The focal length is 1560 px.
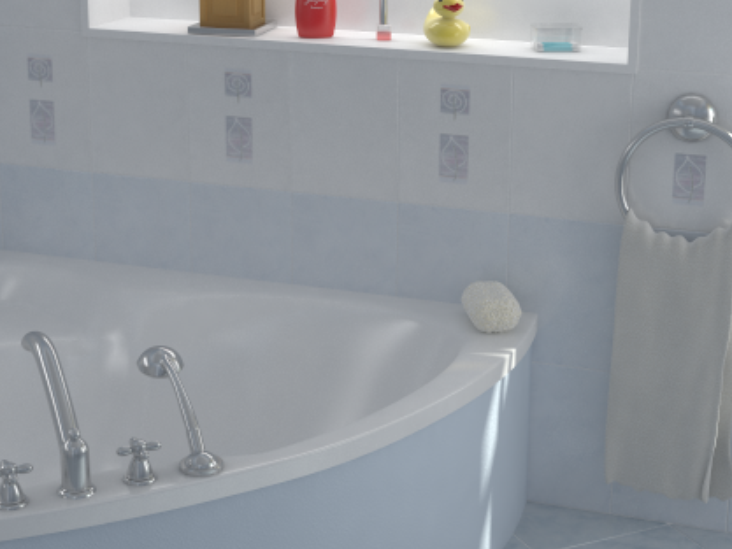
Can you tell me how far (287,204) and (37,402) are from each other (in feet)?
2.31

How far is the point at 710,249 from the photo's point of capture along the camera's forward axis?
10.3 ft

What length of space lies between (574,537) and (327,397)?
2.02 ft

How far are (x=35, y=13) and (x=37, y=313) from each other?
2.28 feet

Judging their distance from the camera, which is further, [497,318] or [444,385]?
[497,318]

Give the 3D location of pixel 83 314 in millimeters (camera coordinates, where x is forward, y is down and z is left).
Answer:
(3558, 91, 642)

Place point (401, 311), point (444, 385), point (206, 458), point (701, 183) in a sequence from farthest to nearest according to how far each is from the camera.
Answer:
point (401, 311) > point (701, 183) > point (444, 385) > point (206, 458)

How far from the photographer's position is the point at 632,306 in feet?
10.6

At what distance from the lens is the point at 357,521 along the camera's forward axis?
2.81 metres

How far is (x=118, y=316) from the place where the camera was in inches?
138

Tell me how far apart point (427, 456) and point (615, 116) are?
2.71 feet

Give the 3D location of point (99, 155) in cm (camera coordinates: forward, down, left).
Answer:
(365, -28, 62)

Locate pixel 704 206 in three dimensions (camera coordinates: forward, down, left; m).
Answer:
(3.19, -0.14, -0.70)

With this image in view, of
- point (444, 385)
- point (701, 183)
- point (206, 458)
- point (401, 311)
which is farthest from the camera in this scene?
point (401, 311)

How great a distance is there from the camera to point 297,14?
3.43 m

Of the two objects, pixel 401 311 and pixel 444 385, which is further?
pixel 401 311

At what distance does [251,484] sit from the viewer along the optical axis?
2.63 m

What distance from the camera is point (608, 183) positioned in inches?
128

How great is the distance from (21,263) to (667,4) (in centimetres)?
164

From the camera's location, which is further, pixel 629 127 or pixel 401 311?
pixel 401 311

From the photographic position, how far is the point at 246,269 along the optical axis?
3600mm

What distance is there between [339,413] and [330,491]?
0.69 meters

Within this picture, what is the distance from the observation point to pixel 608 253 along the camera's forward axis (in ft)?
10.8
